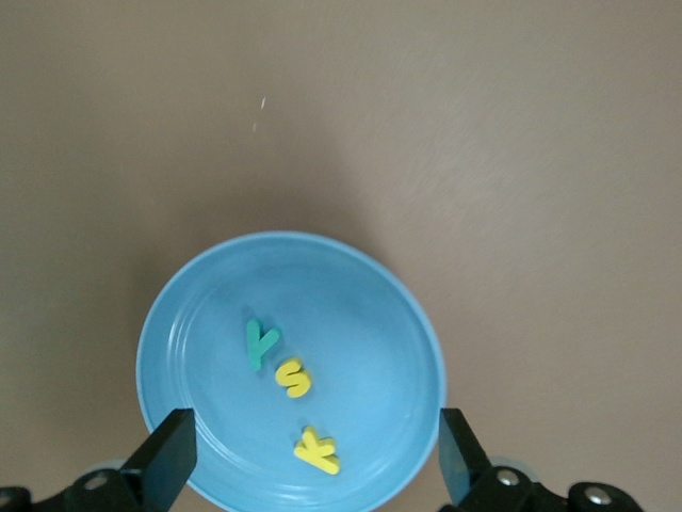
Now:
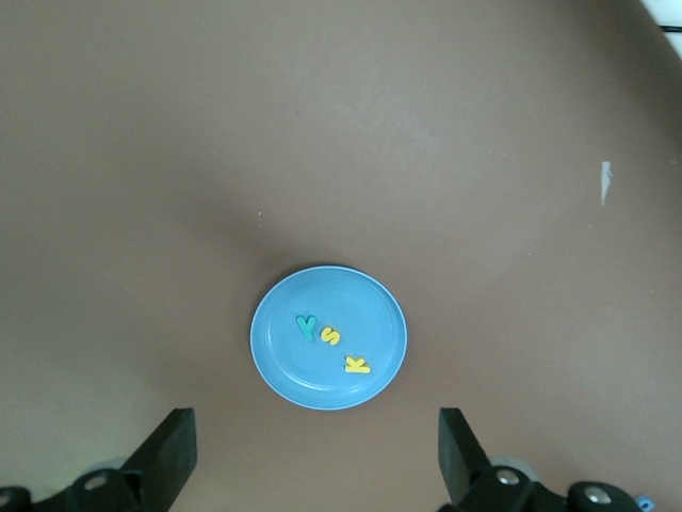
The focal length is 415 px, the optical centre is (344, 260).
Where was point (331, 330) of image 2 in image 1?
[300, 369]
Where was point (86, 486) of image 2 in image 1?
on the gripper
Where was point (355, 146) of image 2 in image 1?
[485, 46]
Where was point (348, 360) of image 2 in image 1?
[307, 436]
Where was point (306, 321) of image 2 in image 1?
[262, 333]
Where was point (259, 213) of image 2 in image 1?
[260, 103]
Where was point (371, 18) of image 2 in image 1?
out of view
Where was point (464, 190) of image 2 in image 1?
[654, 213]
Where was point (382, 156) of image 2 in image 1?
[527, 84]
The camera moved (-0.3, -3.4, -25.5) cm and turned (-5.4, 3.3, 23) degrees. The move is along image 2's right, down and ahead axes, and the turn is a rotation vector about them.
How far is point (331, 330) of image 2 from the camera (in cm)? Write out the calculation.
Match in image 1: (300, 369)
Lens distortion: small
Without the rotation = (300, 369) rotated by (5.4, -3.3, -23) degrees = (315, 342)
Shift in x = 315 - 331 = -16 px
Pixels from centre = 315 - 344 = -29 px
Depth = (focal length * move right - pixels from centre * move ahead) / shift = (415 * (-0.3) - (-29) * (-25.5)) / (-16) = (-124.5 - 739.5) / (-16) = -864 / (-16) = 54.0 cm
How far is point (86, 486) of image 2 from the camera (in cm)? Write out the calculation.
Match in image 1: it moves with the camera, so can't triangulate
Depth ~ 10.1 cm
